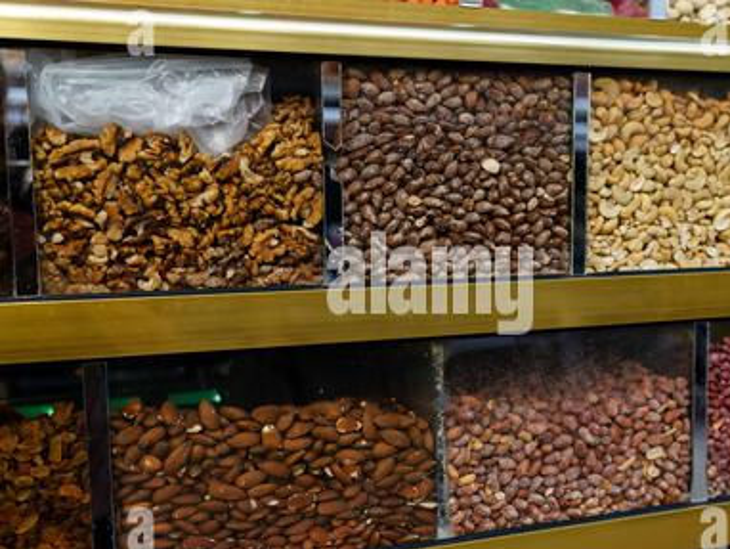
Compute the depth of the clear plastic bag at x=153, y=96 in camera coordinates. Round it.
It's roughly 128 cm from the lens.
